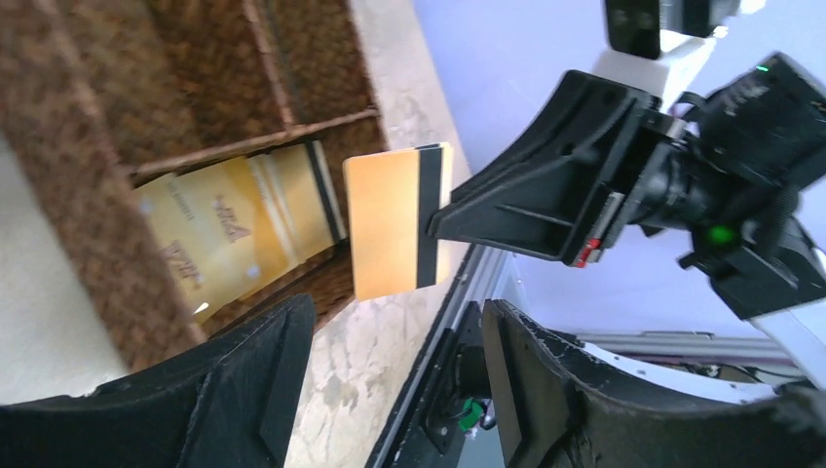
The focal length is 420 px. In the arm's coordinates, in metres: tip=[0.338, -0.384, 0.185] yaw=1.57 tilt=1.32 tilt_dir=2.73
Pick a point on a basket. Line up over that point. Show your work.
Basket: at (156, 87)
Where the gripper would land: (150, 317)
Offset right in the picture ≈ -0.021 m
Offset up in the picture ≈ 0.134 m
Picture right, in the arm's axes = (cos(yaw), sin(yaw)) = (cos(1.57), sin(1.57)) = (0.001, 1.000)
Picture up, in the arm's axes = (-sin(yaw), cos(yaw)) = (-1.000, 0.001)
Move = offset right × picture right + offset up × picture up = -0.021 × (0.001, 1.000) + 0.134 × (-1.000, 0.001) = (-0.134, -0.021) m
Goal = tip + move = (0.338, -0.384) + (-0.134, -0.021) = (0.204, -0.405) m
Length of the move = √((-0.134)² + (-0.021)²) = 0.136 m
Lined up to begin with (within 0.02 m)? 0.136 ≥ 0.02, so no
